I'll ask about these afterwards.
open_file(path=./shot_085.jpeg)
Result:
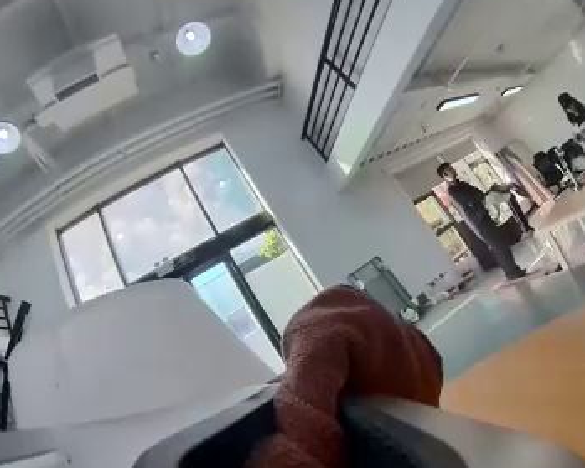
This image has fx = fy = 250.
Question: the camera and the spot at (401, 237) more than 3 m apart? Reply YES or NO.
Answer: YES

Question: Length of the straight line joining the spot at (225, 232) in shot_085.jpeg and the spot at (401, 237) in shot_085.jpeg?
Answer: 2.97 m

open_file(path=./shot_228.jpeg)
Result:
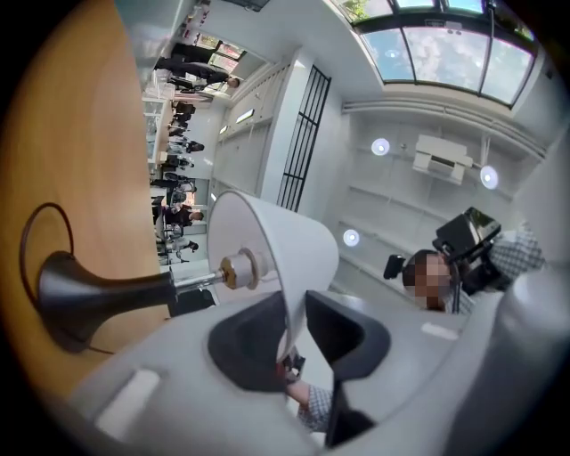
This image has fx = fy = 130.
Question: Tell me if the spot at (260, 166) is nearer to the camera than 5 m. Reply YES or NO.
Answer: YES

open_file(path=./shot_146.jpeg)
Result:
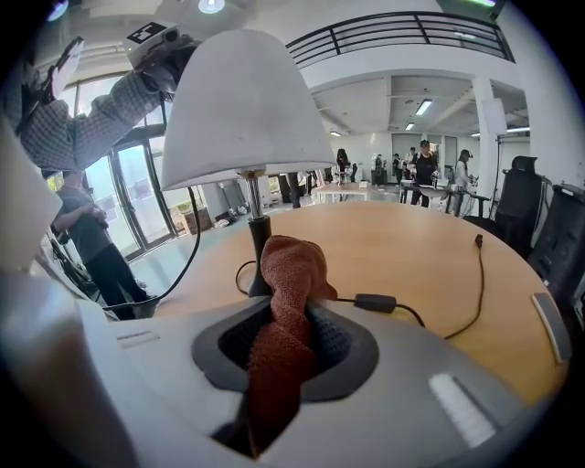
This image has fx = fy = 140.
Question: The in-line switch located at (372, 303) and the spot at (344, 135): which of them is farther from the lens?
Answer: the spot at (344, 135)

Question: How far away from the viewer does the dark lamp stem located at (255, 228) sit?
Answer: 0.21 m

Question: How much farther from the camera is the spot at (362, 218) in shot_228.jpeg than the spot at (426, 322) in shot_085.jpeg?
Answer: 1.94 m

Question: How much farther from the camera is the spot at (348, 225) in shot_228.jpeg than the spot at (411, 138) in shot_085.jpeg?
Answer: 0.82 m

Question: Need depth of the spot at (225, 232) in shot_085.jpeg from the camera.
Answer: 4.15 m

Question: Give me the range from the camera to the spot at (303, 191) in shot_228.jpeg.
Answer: 3.75 m

